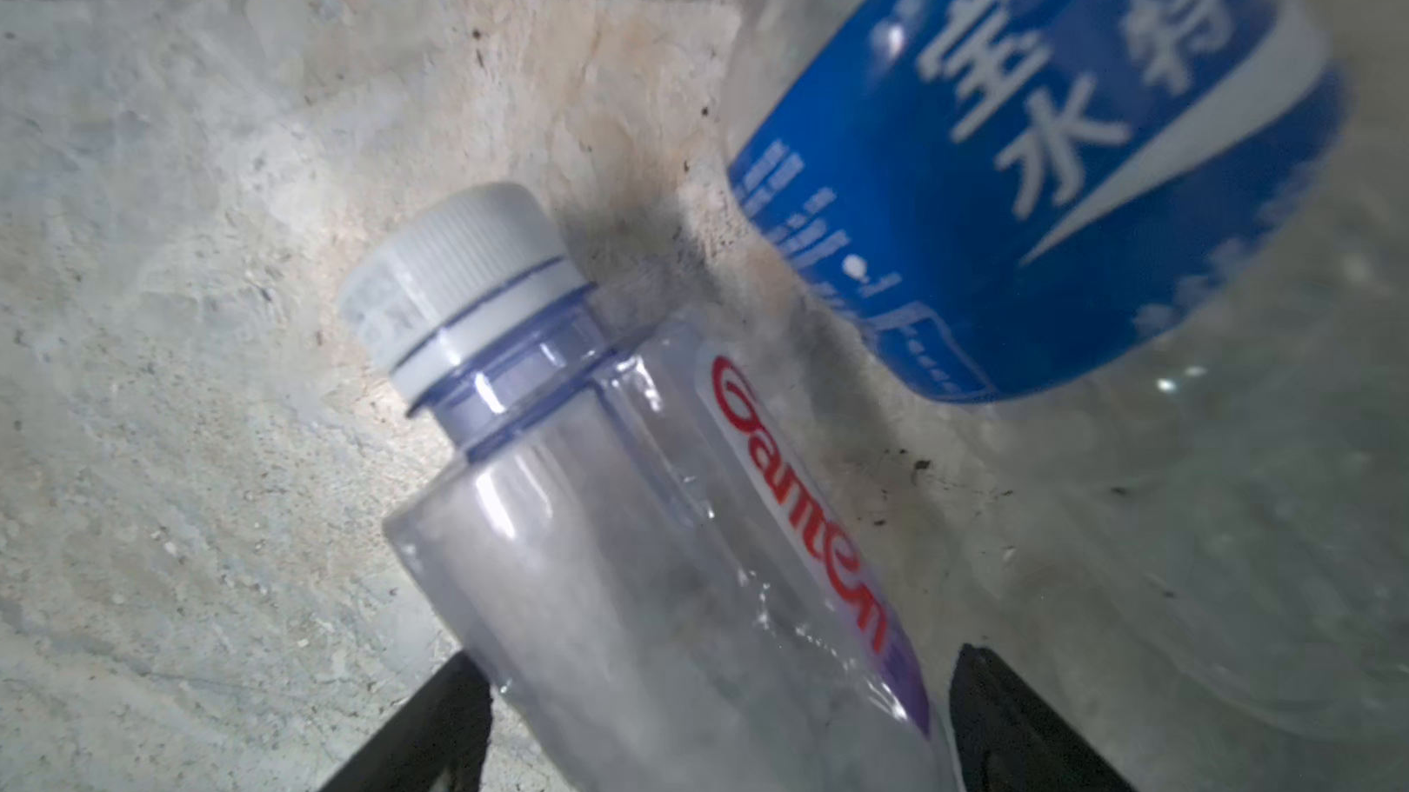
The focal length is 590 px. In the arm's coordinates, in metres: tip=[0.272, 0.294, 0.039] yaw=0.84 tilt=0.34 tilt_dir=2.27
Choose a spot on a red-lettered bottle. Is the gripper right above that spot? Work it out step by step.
Red-lettered bottle: at (626, 547)
Spot straight below the gripper: (701, 571)
Gap right in the image: about -0.011 m
Gap up in the image: about 0.030 m
Image right, in the arm's axes = (cos(yaw), sin(yaw)) = (cos(0.84), sin(0.84)) = (0.667, 0.745)
Image up, in the arm's axes = (-sin(yaw), cos(yaw)) = (-0.745, 0.667)
Move = gap right * image right + gap up * image up = -0.011 * (0.667, 0.745) + 0.030 * (-0.745, 0.667) = (-0.030, 0.012) m
Target = tip + move = (0.272, 0.294) + (-0.030, 0.012) = (0.242, 0.306) m
Distance to move = sqrt((-0.030)^2 + 0.012^2) = 0.032 m
Lined up (within 0.02 m)? 0.032 >= 0.02, so no
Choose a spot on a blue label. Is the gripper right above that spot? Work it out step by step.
Blue label: at (1050, 137)
Spot straight below the gripper: (701, 571)
Gap right in the image: about 0.031 m
Gap up in the image: about 0.073 m
Image right, in the arm's axes = (cos(yaw), sin(yaw)) = (cos(0.84), sin(0.84)) = (0.667, 0.745)
Image up, in the arm's axes = (-sin(yaw), cos(yaw)) = (-0.745, 0.667)
Move = gap right * image right + gap up * image up = 0.031 * (0.667, 0.745) + 0.073 * (-0.745, 0.667) = (-0.034, 0.072) m
Target = tip + move = (0.272, 0.294) + (-0.034, 0.072) = (0.238, 0.366) m
Distance to move = sqrt((-0.034)^2 + 0.072^2) = 0.080 m
Lined up (within 0.02 m)? 0.080 >= 0.02, so no
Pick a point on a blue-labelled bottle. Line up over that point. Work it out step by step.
Blue-labelled bottle: at (1061, 7)
Spot straight below the gripper: (701, 571)
Gap right in the image: about 0.031 m
Gap up in the image: about 0.084 m
Image right, in the arm's axes = (cos(yaw), sin(yaw)) = (cos(0.84), sin(0.84)) = (0.667, 0.745)
Image up, in the arm's axes = (-sin(yaw), cos(yaw)) = (-0.745, 0.667)
Move = gap right * image right + gap up * image up = 0.031 * (0.667, 0.745) + 0.084 * (-0.745, 0.667) = (-0.042, 0.079) m
Target = tip + move = (0.272, 0.294) + (-0.042, 0.079) = (0.230, 0.373) m
Distance to move = sqrt((-0.042)^2 + 0.079^2) = 0.089 m
Lined up before moving (within 0.02 m)? 0.089 >= 0.02, so no
